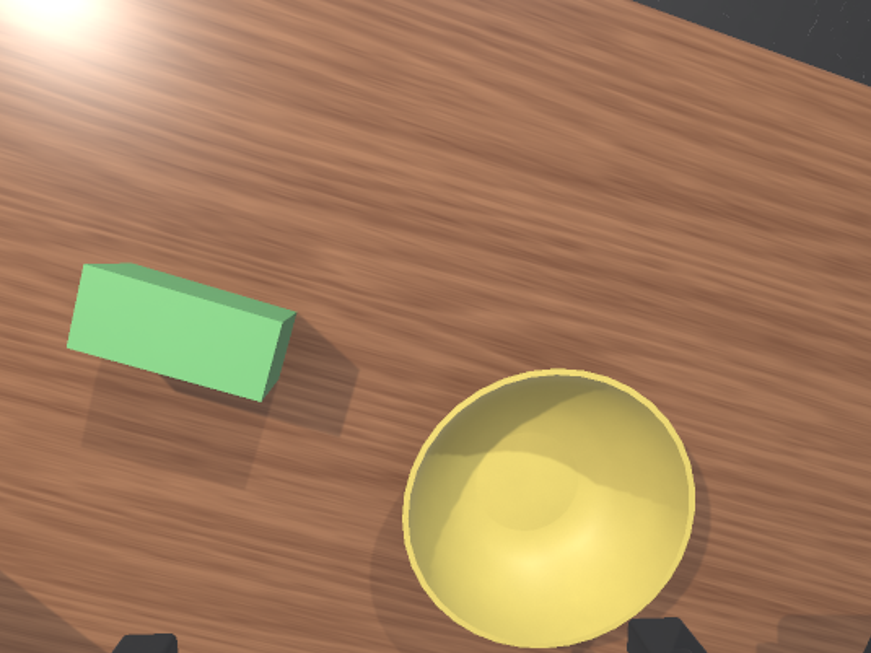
[request] Does the bowl at pixel <549, 508> lie left or right of the jaws?
[reply] Right, I think.
[request] how far left-right is the block at pixel <179, 329> relative to the hand
No need to be exact.
[reply] 10 cm to the left, more or less.
[request] With depth held fixed, what translation aligns the gripper with pixel <805, 165>? No need to be exact.
[reply] 22 cm to the right and 12 cm up should do it.
[request] Vertical misalignment, gripper frame, to the block at pixel <179, 329>: how much and which way? No need to be exact.
[reply] Roughly 4 cm up.
[request] Compute the x-y correction (tool frame, no approach) needed to point the gripper at pixel <7, 69>. No need to be exact.
[reply] 19 cm to the left and 16 cm up should do it.
[request] fingertips to the block at pixel <179, 329>, forward component along the tool axis only? No need to be exact.
[reply] Looks like 18 cm.
[request] What is the forward (approach-axis) distance from the jaw tips to the bowl at pixel <549, 508>? No need to be exact.
[reply] About 25 cm along the axis.
[request] How far forward along the gripper's axis does pixel <7, 69> sit relative to the gripper's fingertips? No need to be exact.
[reply] Roughly 24 cm ahead of the tips.
